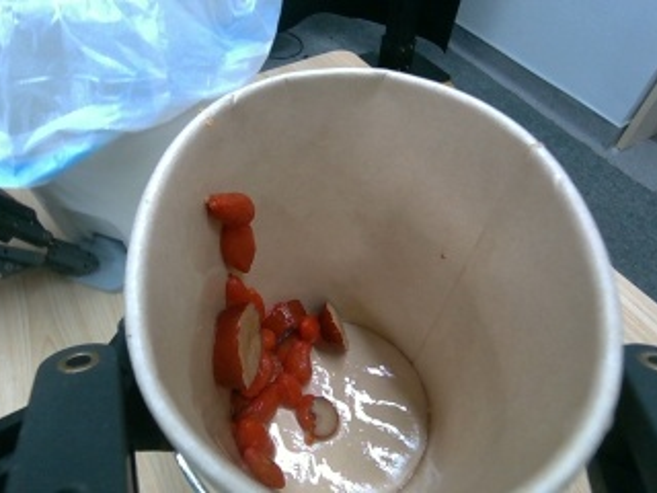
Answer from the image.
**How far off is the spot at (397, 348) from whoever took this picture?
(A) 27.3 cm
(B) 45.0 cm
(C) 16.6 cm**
C

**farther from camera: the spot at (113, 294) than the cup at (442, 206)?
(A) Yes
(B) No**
A

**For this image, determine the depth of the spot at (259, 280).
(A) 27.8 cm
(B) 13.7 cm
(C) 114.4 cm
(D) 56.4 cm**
B

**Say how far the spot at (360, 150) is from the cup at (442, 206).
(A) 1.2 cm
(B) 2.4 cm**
B

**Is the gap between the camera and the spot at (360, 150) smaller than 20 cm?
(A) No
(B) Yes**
B

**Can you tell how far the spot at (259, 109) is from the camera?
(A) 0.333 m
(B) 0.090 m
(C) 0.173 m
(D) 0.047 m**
B

